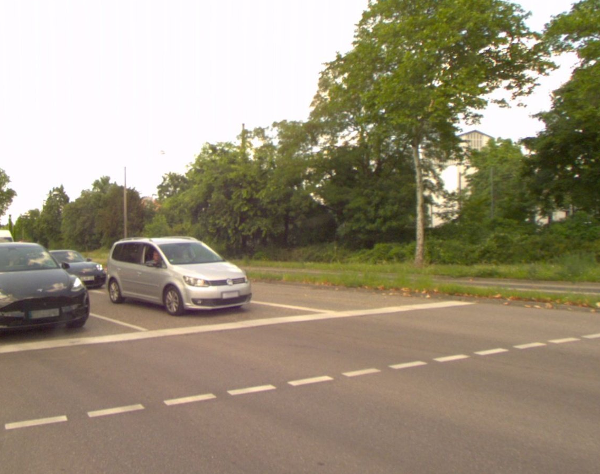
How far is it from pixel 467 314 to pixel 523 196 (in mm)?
23457

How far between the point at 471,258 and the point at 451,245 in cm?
159

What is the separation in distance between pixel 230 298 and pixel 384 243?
21.7m

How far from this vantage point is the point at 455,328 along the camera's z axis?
9145 mm

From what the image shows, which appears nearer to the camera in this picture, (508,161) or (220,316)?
(220,316)

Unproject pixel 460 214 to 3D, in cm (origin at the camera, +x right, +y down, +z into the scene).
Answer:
(887, -133, 3146)

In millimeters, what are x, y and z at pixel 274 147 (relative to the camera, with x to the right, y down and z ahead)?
(-2225, -6417, 34992)

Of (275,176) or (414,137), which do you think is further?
(275,176)

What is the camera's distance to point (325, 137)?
33292mm

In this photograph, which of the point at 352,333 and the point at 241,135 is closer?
the point at 352,333

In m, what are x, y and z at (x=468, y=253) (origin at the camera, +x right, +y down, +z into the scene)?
(7.90, 0.85, 26.82)

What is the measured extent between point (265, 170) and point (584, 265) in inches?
711

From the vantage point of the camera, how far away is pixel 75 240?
70560 millimetres

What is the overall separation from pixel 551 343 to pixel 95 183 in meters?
69.4

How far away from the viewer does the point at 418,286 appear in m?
13.2

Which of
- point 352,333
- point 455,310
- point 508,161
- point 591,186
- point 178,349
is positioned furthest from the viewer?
point 508,161

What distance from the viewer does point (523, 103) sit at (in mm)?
23383

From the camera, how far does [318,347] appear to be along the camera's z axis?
746 cm

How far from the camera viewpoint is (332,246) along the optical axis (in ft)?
101

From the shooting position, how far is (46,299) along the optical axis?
691 cm

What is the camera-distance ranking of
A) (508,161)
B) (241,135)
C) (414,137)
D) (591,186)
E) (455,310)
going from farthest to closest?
1. (508,161)
2. (241,135)
3. (591,186)
4. (414,137)
5. (455,310)

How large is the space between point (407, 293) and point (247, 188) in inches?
815

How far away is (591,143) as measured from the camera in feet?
94.2
